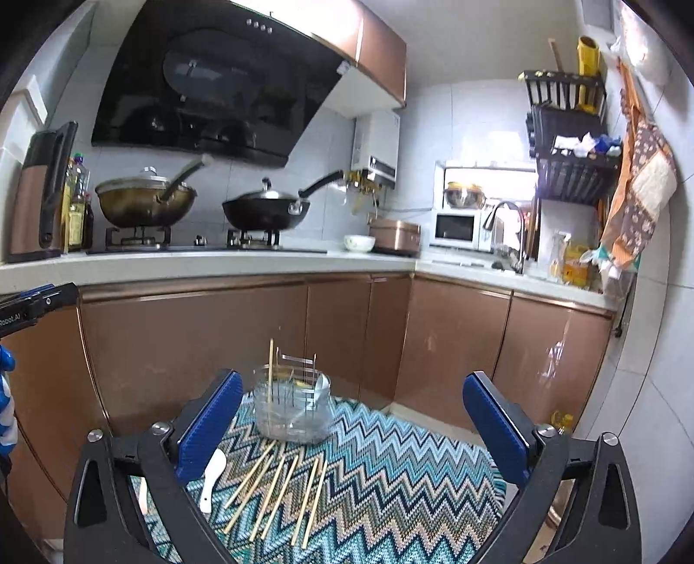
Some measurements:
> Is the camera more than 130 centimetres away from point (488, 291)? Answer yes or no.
no
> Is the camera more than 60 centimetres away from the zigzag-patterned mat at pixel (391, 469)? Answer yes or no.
no
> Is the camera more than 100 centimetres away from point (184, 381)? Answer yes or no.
no
